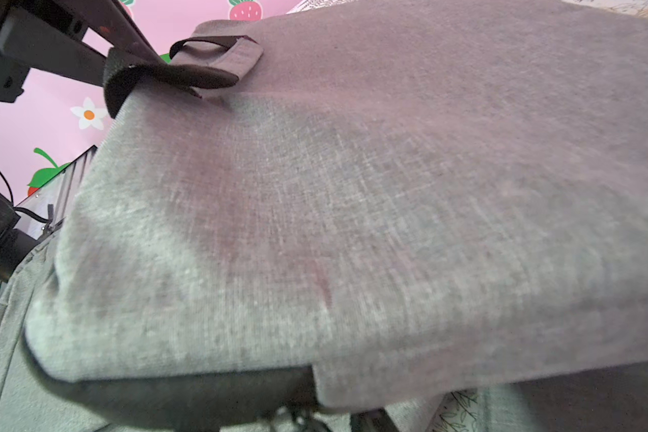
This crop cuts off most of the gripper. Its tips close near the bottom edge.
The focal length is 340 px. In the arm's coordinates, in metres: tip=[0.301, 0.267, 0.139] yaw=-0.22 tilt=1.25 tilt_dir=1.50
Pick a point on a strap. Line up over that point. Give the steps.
Strap: pixel (125, 68)
Going straight down, the gripper lands at: (283, 416)
Error right in the picture ≈ -0.041 m
Error up in the picture ≈ 0.112 m
Picture right, in the arm's axes = (cos(yaw), sin(yaw)) = (cos(-0.22), sin(-0.22)) = (0.976, -0.218)
Picture up, in the arm's axes = (-sin(yaw), cos(yaw)) = (0.218, 0.976)
Move = error right * picture right + error up * picture up = -0.041 * (0.976, -0.218) + 0.112 * (0.218, 0.976) = (-0.016, 0.118) m
Goal = tip + move = (0.301, 0.267) + (-0.016, 0.118) = (0.285, 0.385) m
Distance to move = sqrt((-0.016)^2 + 0.118^2) = 0.119 m
Already lined up (within 0.02 m)? 0.119 >= 0.02, so no
